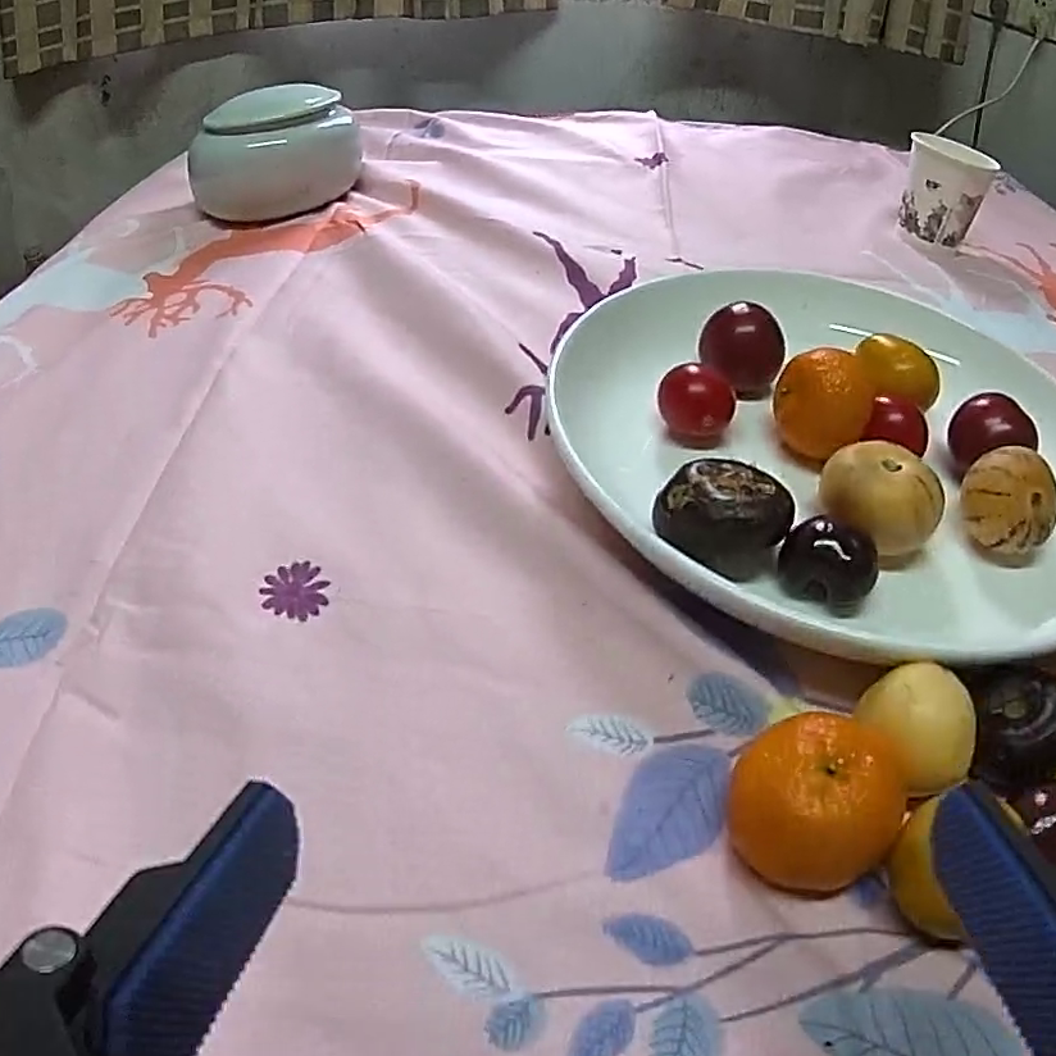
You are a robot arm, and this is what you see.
farther target (the small red fruit located at 692,399, the orange located at 814,799) - The small red fruit
the small red fruit located at 692,399 width (real) - 31 mm
which farther the dark purple fruit located at 828,561 or the paper cup - The paper cup
